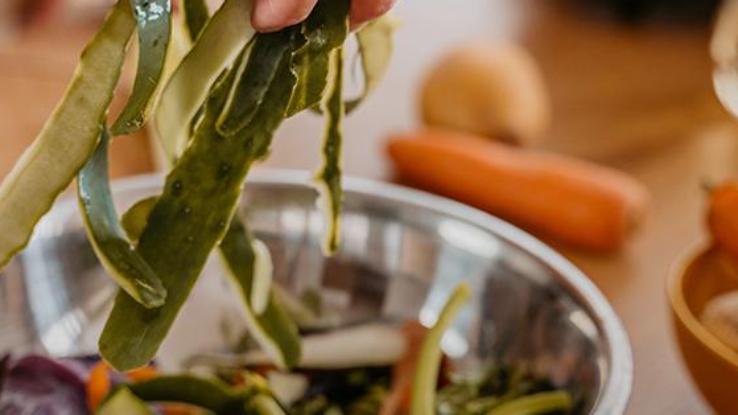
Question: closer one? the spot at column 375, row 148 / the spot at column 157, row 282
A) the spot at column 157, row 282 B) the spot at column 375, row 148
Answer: A

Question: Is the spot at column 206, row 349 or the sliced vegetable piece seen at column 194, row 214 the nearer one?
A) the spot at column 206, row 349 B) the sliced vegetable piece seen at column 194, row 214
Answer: B

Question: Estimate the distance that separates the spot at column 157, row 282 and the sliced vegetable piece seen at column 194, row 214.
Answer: 1.1 in.

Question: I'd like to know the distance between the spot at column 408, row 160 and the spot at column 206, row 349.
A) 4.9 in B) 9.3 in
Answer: B

